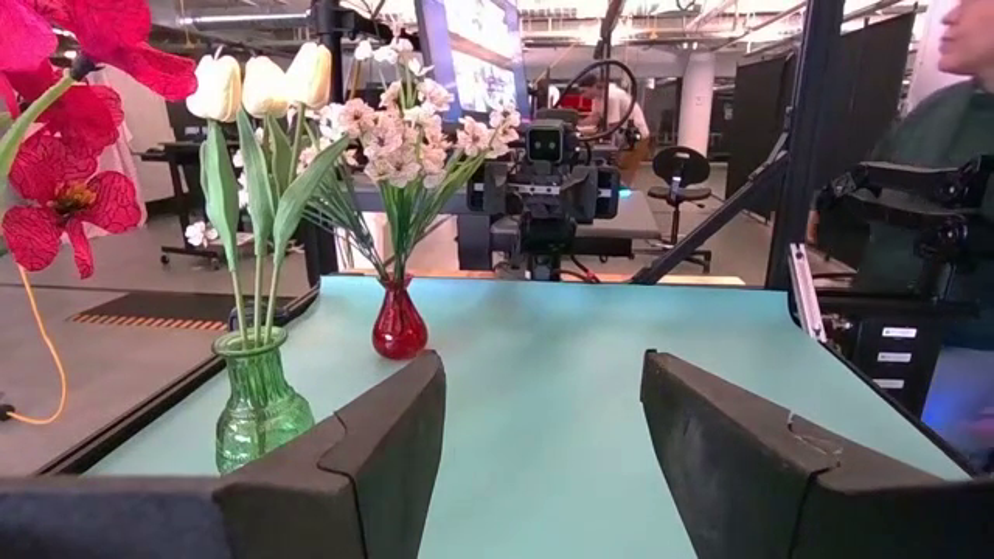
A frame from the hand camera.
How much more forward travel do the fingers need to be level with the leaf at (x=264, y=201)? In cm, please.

26.5 centimeters

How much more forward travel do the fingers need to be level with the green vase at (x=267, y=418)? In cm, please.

20.6 centimeters

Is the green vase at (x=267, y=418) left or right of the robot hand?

left

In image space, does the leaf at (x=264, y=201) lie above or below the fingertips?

above

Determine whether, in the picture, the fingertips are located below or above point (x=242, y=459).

above

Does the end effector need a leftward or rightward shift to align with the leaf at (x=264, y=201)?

left

